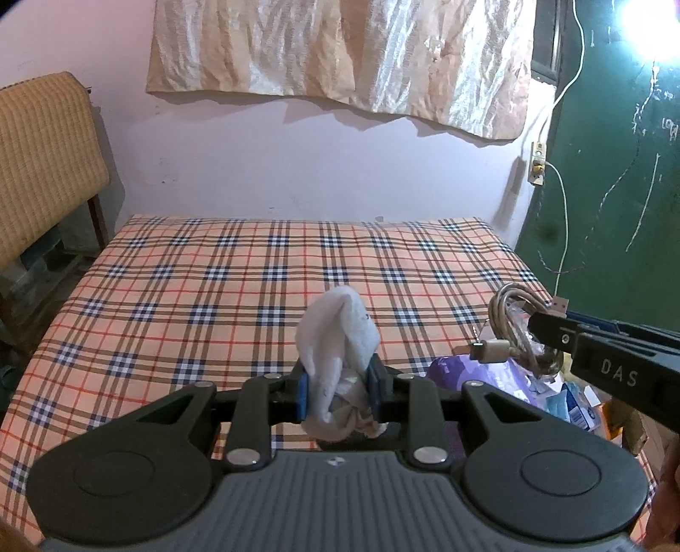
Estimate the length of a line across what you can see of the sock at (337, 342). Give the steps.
True size: about 6.5 cm
Edge pixels: (334, 287), (344, 439)
Size in the image = sqrt((344 - 334)^2 + (439 - 287)^2) = 152 px
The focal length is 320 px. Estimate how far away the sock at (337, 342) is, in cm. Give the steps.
Depth = focal length * true size / size in the image = 320 * 6.5 / 152 = 13.7 cm
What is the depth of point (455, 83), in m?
0.83
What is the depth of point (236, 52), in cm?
71.2
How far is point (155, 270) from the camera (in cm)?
48.4
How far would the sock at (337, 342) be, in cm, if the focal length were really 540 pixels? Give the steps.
Depth = focal length * true size / size in the image = 540 * 6.5 / 152 = 23.1 cm
